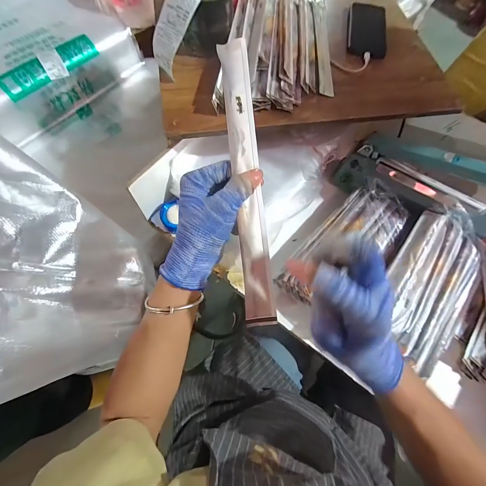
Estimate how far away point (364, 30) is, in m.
0.525
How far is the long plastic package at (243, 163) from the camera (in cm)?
24.3
